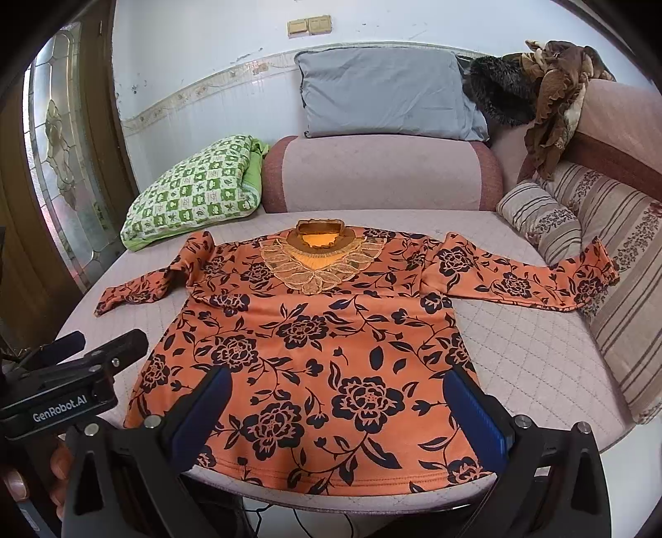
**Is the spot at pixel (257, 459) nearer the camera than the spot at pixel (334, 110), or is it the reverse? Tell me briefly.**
The spot at pixel (257, 459) is in front.

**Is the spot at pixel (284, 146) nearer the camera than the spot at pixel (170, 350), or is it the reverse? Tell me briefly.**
The closer one is the spot at pixel (170, 350).

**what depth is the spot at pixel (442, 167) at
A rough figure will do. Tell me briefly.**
Roughly 670 mm from the viewpoint.

